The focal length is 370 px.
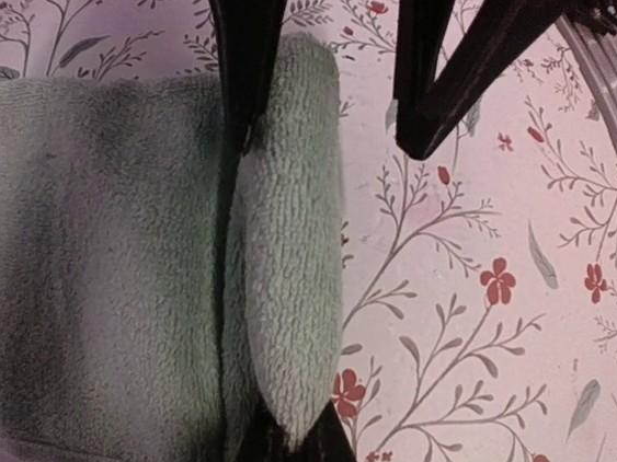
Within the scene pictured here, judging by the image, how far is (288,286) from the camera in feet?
0.28

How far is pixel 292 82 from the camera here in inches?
3.87

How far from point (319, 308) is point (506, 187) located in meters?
0.11

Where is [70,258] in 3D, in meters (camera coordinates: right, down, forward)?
(-0.068, 0.008, 0.092)

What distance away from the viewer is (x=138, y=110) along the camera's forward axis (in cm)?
10.6

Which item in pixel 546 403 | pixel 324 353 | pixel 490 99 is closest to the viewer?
pixel 324 353

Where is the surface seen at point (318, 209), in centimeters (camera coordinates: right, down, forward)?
(0.2, -0.5, 9.3)

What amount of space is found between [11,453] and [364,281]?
12.4 cm

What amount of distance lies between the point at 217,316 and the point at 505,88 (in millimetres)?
182

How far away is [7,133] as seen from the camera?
0.10 meters

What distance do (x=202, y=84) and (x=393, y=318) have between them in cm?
10.2

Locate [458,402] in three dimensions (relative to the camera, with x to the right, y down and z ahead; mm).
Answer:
(53, 60, 114)

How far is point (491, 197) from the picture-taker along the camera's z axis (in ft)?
0.48

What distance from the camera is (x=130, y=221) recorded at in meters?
0.10

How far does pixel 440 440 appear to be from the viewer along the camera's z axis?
0.357 feet

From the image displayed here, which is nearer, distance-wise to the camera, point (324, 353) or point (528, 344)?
point (324, 353)

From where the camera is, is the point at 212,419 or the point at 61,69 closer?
the point at 212,419

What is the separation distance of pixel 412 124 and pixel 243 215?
5.6 centimetres

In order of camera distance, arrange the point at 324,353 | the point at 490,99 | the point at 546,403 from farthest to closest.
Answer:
the point at 490,99 > the point at 546,403 > the point at 324,353

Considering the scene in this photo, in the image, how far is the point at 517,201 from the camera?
0.483 ft

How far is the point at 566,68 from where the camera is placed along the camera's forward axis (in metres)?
0.20

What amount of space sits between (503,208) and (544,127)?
67 mm

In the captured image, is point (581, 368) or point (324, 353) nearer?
point (324, 353)
